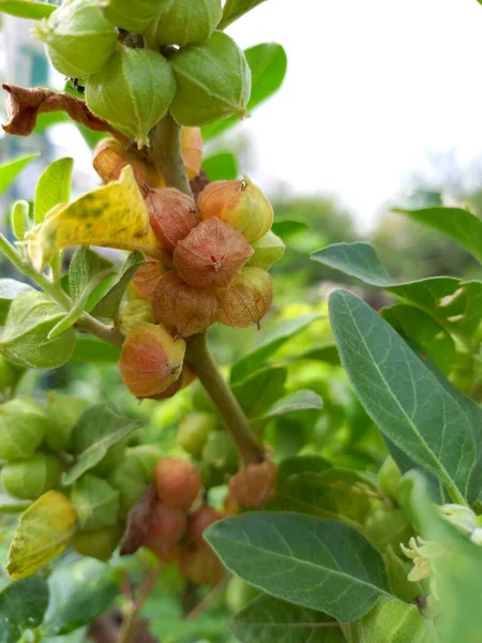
<question>What depth does the camera see the plant stem seen at [223, 399] at (mm)?</question>
<answer>About 220 millimeters.</answer>
<question>If I'm looking through this camera, how far away is the green berry pod seen at [132, 92] (mm)?</question>
<answer>Looks like 175 millimeters.</answer>
<question>For this image, is the camera closer to the green leaf seen at [303, 561] or not, when compared with the yellowing leaf seen at [96, 223]?</question>
<answer>No</answer>
<question>Need depth of the reddish-orange berry husk seen at [211, 255] from the camera. Answer in mm.</question>
<answer>That's 184 millimeters.</answer>
<question>how far away is the spot at pixel [260, 541] from the camera in this shot
Answer in mm.</question>
<answer>Depth: 201 millimeters.</answer>
<question>How far away from the viewer does the spot at pixel [452, 424] sit (mm)?</question>
<answer>196 millimeters.</answer>
<question>So how far away from us is the spot at pixel [5, 342] in this picture (mm)?</question>
<answer>188 millimeters from the camera.</answer>
